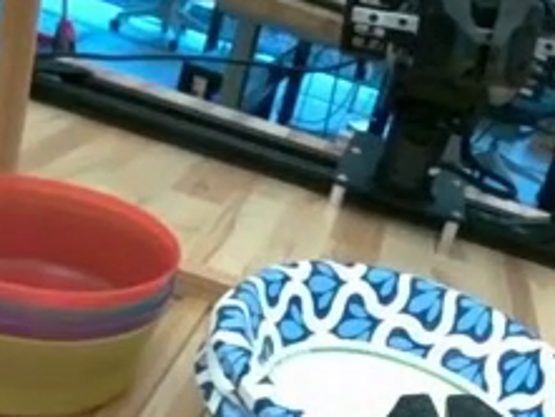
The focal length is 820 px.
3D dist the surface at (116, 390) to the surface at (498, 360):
19 cm
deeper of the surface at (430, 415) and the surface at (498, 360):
The surface at (498, 360)
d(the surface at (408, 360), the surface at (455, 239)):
35 cm
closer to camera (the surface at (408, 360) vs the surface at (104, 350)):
The surface at (104, 350)
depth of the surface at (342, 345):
42 cm
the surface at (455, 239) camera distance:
75 cm
